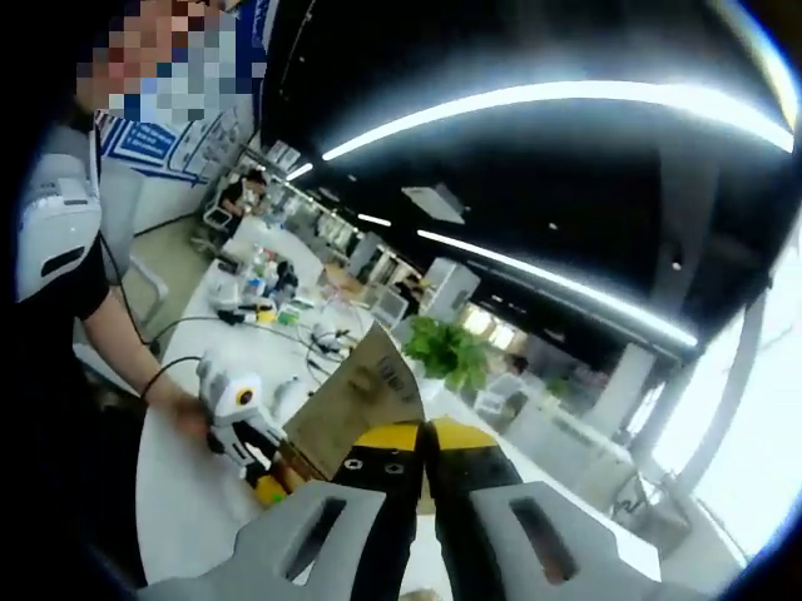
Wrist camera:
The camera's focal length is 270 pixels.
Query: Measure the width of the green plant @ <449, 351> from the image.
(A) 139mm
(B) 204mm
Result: B
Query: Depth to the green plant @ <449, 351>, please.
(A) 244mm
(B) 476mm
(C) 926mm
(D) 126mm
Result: C
